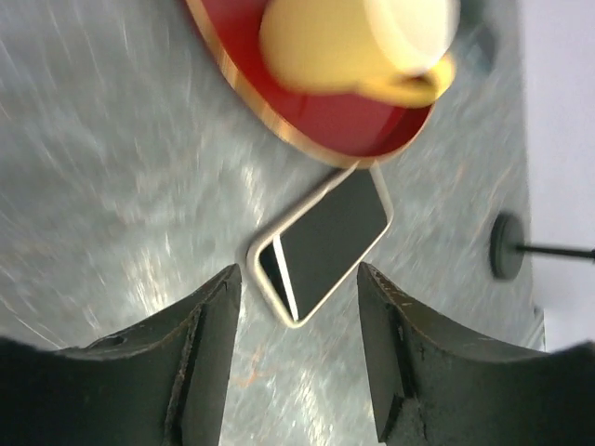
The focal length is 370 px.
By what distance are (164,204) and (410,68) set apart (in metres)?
0.16

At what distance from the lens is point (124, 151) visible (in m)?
0.20

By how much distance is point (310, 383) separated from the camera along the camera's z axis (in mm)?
308

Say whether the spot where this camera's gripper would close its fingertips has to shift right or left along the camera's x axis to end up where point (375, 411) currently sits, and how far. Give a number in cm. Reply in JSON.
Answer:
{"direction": "right", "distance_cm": 2.3}

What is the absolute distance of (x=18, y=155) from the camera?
16.9cm

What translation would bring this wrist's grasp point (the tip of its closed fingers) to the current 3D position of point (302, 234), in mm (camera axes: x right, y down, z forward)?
(1, -11, 127)

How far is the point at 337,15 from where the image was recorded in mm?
181

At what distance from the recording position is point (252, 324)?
0.866ft

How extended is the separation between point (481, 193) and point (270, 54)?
399mm

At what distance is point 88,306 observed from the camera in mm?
192

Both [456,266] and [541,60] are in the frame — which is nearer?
[456,266]

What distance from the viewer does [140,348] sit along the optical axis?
0.216 ft

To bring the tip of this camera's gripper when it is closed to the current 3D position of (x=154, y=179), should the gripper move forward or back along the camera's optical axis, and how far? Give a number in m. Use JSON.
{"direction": "forward", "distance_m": 0.063}

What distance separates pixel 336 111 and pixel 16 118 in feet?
0.71

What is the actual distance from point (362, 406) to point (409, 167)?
0.818 feet

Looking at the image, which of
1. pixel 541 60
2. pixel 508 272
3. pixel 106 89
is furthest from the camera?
pixel 541 60

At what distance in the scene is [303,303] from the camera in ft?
0.92

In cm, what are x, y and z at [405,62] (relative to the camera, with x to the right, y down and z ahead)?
(5.6, -8.8, 19.6)

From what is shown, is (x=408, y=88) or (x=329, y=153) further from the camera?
(x=329, y=153)

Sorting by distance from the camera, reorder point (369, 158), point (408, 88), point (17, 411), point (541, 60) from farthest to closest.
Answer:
point (541, 60)
point (369, 158)
point (408, 88)
point (17, 411)

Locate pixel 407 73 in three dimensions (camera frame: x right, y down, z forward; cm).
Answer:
(5.9, -8.5, 20.5)

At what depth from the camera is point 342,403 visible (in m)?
0.34

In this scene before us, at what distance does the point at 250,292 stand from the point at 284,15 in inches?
7.10

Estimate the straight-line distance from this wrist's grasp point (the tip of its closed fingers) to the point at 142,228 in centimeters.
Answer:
11.0

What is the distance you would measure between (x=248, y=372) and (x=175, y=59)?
0.21 meters

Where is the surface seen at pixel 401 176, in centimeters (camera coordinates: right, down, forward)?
(10.2, -5.0, 38.0)
